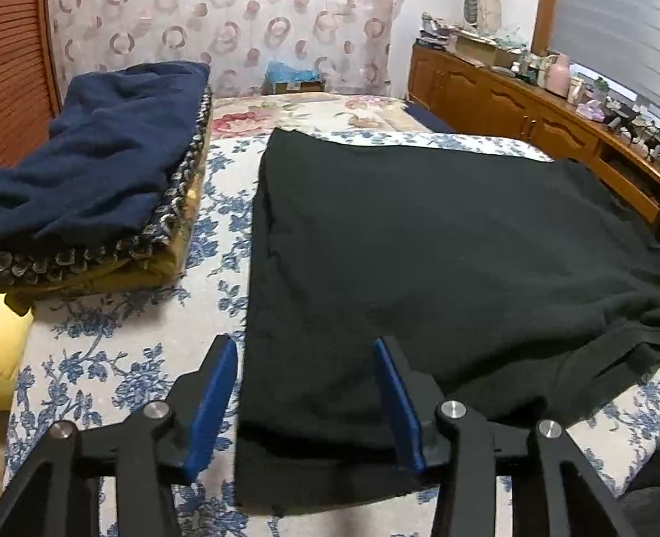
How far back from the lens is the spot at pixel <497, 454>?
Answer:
6.7 centimeters.
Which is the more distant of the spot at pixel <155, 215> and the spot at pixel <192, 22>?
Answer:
The spot at pixel <192, 22>.
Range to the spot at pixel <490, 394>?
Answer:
16.1 centimeters.
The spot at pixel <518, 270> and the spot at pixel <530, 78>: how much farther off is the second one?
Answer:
120.7 centimeters.
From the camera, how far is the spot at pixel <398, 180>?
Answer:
31.8 centimeters.
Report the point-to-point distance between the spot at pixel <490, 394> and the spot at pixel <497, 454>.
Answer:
10.7 centimeters.
